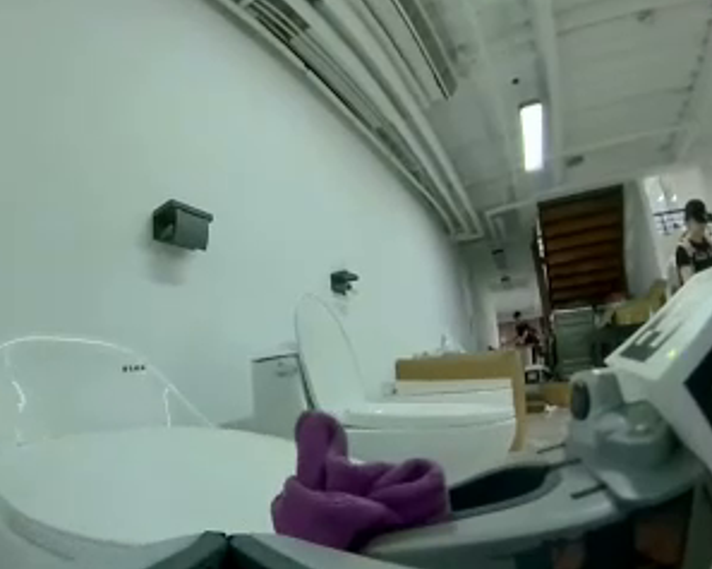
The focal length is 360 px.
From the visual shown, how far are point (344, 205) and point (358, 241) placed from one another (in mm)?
256

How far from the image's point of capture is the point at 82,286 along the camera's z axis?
0.77 meters

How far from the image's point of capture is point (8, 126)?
2.157 feet

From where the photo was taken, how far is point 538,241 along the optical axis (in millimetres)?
6042

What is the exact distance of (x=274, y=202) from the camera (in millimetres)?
1715

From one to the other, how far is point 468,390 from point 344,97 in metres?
2.28

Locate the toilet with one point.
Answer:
[94, 471]

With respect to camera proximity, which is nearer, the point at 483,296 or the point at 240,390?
the point at 240,390

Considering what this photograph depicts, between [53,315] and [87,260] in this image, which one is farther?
[87,260]

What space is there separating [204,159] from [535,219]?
553.4 cm

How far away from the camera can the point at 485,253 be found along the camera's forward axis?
614.7 centimetres

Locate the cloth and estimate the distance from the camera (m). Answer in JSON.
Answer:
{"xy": [356, 490], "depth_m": 0.144}

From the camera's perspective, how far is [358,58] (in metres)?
2.37

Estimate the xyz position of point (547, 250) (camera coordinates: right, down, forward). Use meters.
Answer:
(3.037, -0.587, 5.933)

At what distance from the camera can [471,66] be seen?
3.03 m

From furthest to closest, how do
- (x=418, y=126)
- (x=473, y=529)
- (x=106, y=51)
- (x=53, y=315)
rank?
(x=418, y=126) → (x=106, y=51) → (x=53, y=315) → (x=473, y=529)

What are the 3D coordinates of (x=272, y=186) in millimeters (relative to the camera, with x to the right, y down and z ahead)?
(-381, -481, 1726)

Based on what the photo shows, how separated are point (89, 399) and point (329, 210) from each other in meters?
1.90

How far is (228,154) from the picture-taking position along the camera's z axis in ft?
4.87
